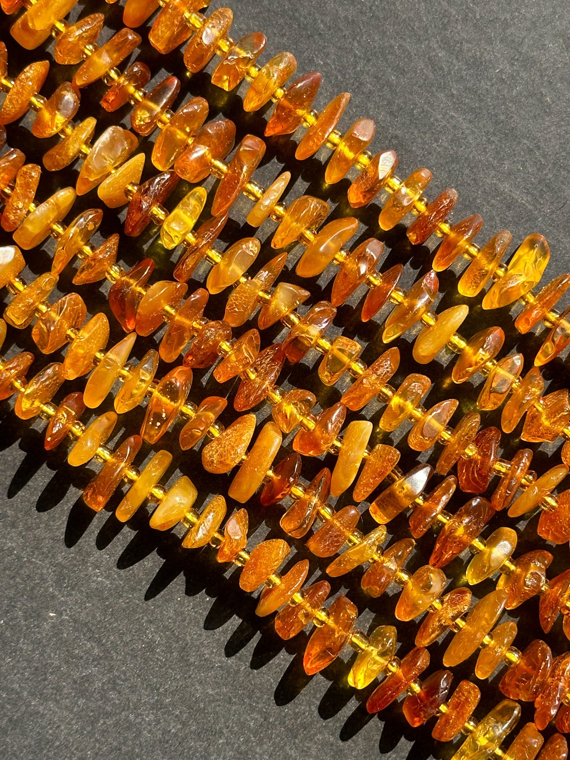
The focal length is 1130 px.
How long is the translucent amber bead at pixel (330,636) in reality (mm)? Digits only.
13

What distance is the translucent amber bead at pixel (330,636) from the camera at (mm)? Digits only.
173

